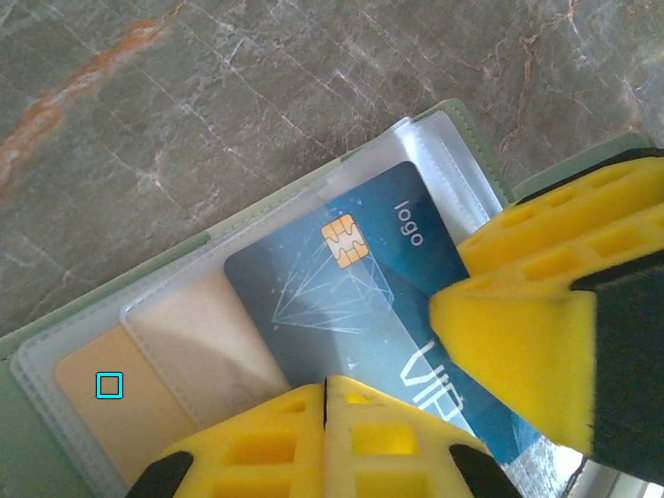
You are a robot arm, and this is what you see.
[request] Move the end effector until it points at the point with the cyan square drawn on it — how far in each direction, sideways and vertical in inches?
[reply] 1.8 inches to the left, 0.4 inches up
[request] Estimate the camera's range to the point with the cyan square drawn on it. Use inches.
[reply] 3.3 inches
